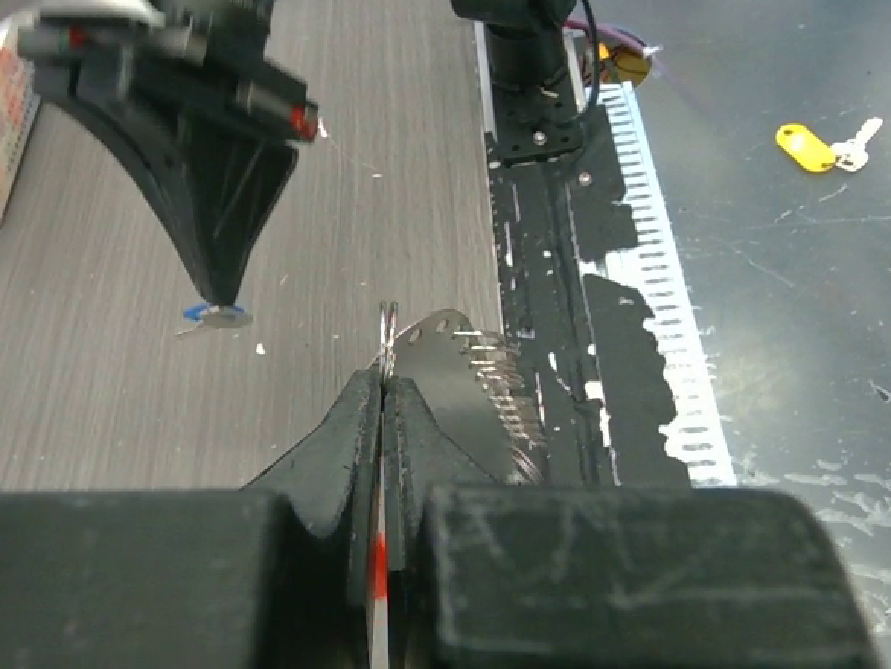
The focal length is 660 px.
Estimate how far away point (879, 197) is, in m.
0.452
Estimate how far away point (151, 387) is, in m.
0.531
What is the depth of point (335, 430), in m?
0.106
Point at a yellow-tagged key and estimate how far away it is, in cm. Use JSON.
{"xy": [804, 147], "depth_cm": 48.1}
